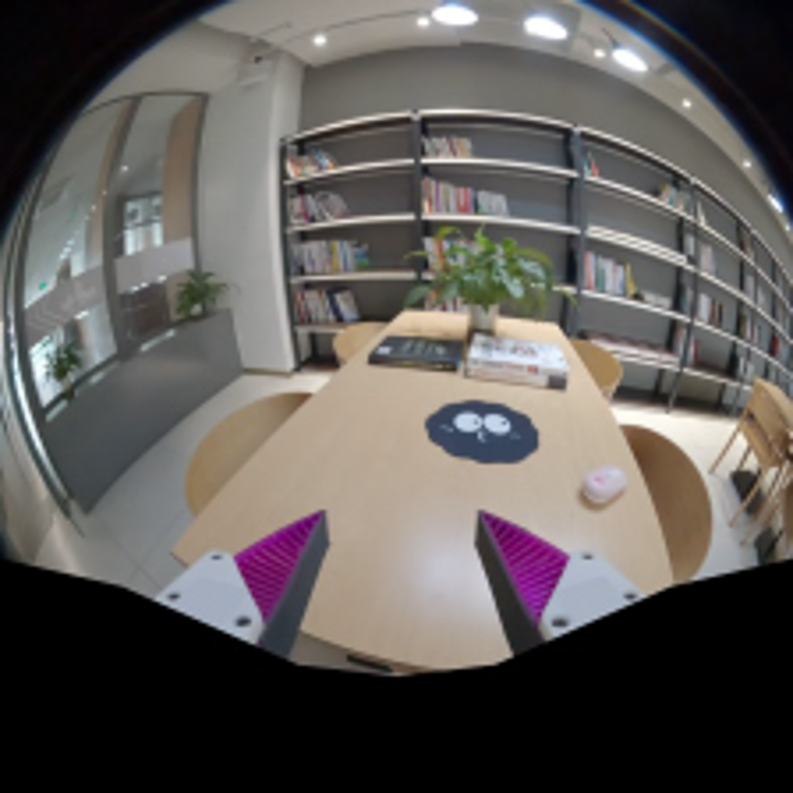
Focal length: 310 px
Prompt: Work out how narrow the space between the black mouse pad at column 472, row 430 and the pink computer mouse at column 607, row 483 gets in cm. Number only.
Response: 12.2

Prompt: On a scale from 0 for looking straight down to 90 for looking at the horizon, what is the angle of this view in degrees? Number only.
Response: 61

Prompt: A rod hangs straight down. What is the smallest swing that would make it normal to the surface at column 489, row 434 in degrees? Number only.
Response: 2

